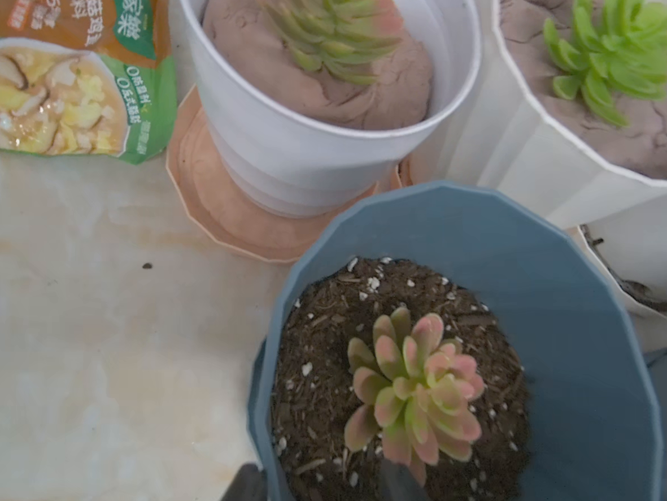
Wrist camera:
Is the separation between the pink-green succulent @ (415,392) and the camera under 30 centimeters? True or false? true
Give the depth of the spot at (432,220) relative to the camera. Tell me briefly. It's roughly 15.2 centimeters from the lens.
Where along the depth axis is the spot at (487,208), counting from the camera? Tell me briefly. It's about 14.1 centimeters away.
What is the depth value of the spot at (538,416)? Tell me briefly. About 17.1 centimeters from the camera.
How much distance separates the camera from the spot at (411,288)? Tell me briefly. It's roughly 17.7 centimeters from the lens.
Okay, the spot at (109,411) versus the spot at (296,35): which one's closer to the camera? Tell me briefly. Pretty sure it's the spot at (296,35).
